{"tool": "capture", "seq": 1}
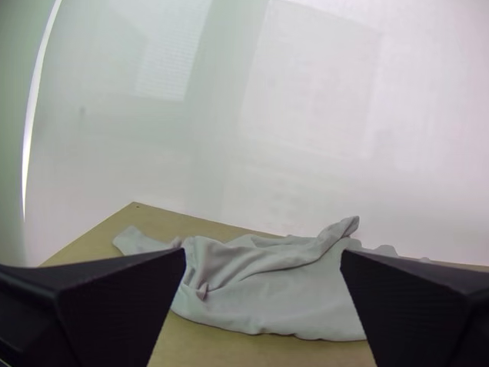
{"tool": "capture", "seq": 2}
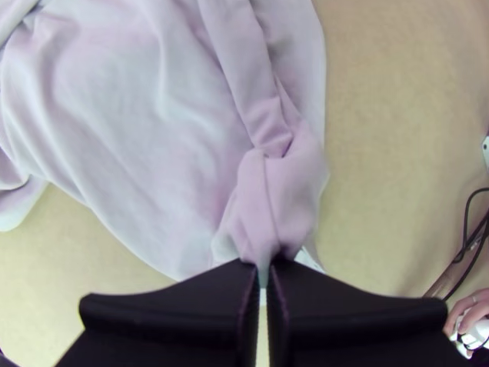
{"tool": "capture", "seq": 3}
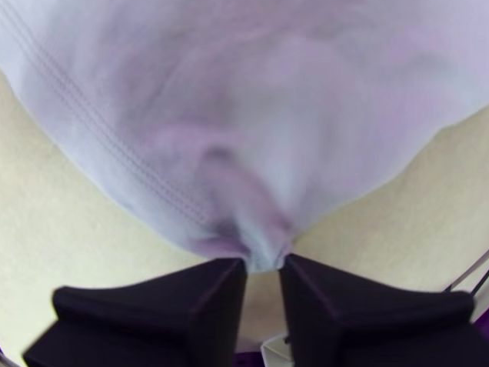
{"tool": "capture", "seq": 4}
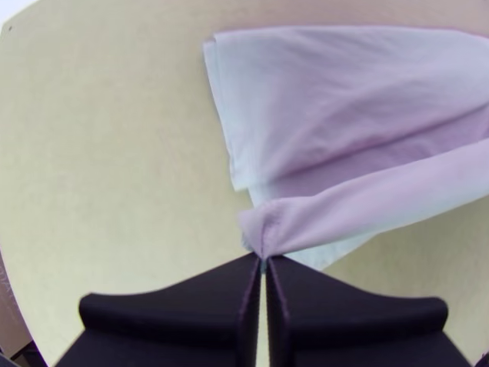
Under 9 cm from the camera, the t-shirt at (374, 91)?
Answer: no
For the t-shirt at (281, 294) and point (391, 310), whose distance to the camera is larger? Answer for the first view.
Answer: t-shirt at (281, 294)
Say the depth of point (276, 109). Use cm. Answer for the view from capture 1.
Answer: 54.4
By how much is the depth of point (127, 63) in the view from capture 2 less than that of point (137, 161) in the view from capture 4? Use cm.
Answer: 4.3
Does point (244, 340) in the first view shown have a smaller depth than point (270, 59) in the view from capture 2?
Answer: no
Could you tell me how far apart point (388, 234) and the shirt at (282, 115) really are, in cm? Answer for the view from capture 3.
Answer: 9.1
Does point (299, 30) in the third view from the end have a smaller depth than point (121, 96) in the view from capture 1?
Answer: yes
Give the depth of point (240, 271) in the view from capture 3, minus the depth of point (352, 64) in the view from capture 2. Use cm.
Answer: -13.0
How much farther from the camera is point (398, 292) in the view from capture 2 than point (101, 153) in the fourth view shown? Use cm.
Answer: 5.7
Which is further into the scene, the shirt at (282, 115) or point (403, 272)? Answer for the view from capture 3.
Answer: point (403, 272)
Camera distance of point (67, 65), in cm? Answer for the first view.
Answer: 53.4
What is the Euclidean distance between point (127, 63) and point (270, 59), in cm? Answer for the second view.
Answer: 11.6
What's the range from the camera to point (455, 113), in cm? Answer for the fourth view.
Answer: 23.7
